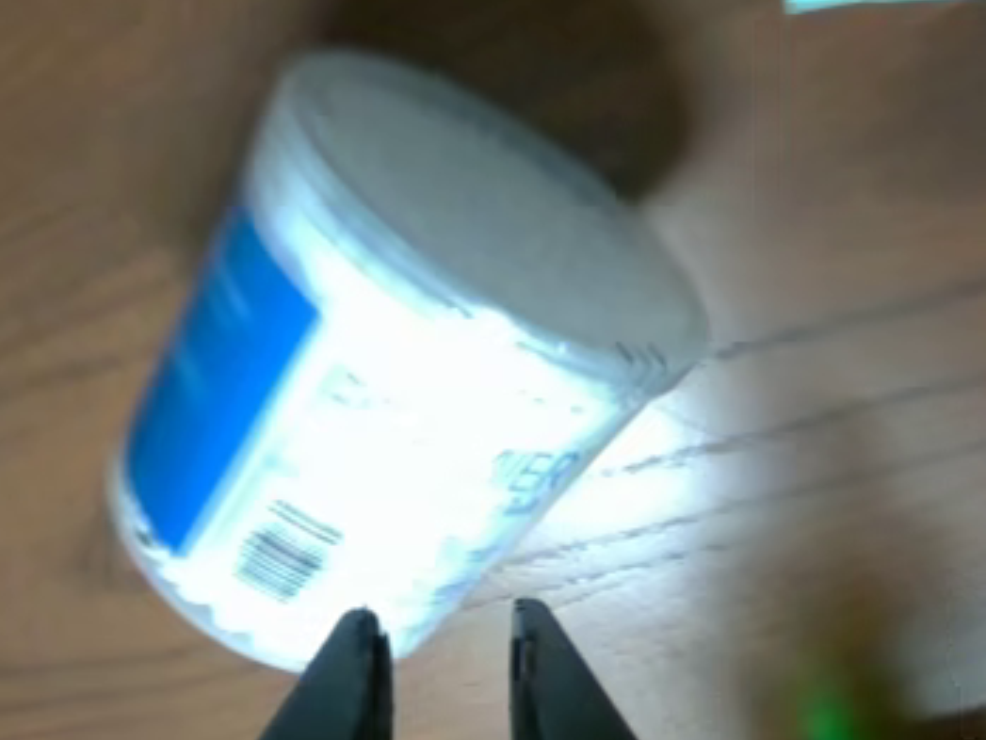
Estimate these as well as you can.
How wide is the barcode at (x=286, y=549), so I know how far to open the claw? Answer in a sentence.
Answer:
I'd say 1.2 cm.
